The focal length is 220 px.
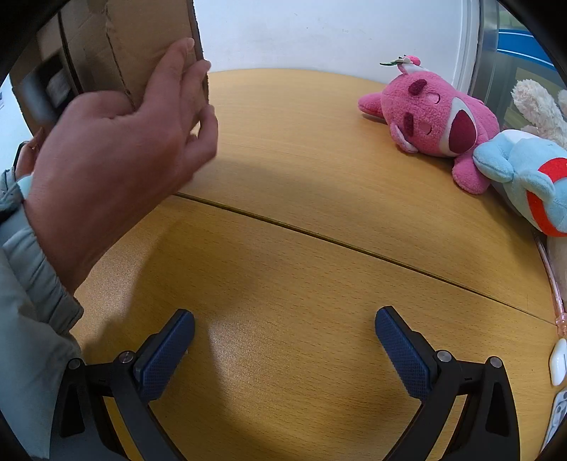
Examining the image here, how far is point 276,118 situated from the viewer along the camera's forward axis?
28.8 cm

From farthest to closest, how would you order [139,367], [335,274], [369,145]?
[369,145] > [335,274] > [139,367]

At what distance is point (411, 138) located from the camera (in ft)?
0.721

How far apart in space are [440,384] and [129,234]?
0.745 ft

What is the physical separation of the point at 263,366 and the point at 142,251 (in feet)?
0.414

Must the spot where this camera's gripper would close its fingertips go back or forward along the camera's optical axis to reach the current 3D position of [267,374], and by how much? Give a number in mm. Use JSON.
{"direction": "back", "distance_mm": 29}

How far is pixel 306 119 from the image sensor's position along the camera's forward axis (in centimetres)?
28.7

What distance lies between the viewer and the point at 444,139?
0.186 metres

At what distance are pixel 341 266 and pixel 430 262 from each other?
7.3 centimetres

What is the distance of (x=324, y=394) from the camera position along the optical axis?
9.3 cm

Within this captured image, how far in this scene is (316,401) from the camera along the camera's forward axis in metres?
0.090

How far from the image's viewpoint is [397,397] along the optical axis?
8.6 cm

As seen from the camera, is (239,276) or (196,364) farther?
(239,276)

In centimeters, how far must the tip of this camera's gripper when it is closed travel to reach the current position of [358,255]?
6.0

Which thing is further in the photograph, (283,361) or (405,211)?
(405,211)

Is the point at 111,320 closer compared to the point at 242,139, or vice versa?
the point at 111,320

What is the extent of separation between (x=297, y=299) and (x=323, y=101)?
385 mm

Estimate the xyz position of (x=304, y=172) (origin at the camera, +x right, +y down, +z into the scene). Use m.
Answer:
(0.021, -0.068, 0.201)

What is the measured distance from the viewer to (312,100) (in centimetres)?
35.4

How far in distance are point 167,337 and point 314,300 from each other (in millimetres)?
84

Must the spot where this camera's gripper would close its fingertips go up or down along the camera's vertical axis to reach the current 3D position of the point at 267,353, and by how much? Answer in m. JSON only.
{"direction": "down", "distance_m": 0.023}

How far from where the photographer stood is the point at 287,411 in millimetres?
88

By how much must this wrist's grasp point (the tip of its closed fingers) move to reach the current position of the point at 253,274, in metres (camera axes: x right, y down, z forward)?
(-0.020, -0.017, 0.008)

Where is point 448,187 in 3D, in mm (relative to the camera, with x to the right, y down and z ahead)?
(191, -65, 193)

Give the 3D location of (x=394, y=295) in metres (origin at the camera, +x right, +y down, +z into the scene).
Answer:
(0.072, 0.033, 0.124)

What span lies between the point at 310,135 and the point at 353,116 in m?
0.120

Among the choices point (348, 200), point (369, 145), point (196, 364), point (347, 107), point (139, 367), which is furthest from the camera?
point (347, 107)
